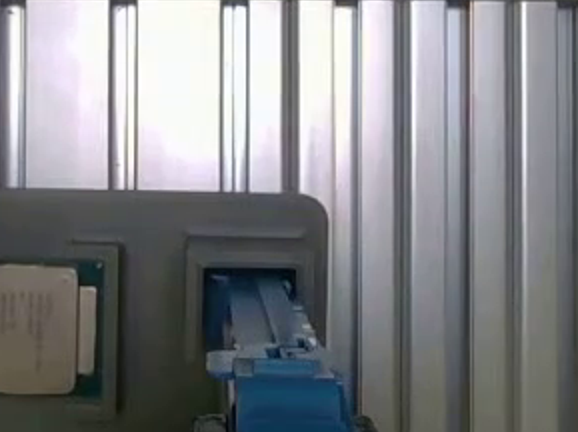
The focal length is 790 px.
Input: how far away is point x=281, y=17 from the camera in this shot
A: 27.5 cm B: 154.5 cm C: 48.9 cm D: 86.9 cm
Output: A
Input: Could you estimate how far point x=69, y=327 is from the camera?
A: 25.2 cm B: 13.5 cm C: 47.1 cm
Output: A
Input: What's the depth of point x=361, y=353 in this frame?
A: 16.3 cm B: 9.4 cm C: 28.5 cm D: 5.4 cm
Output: C
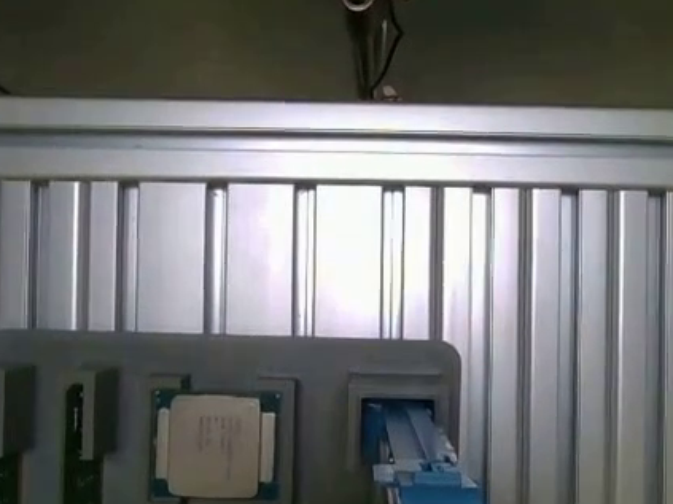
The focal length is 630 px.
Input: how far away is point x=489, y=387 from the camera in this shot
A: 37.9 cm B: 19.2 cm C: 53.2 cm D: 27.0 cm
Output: D
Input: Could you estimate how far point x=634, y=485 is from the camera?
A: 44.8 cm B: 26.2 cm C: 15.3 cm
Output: B
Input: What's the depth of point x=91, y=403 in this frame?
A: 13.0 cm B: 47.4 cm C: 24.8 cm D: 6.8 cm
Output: C
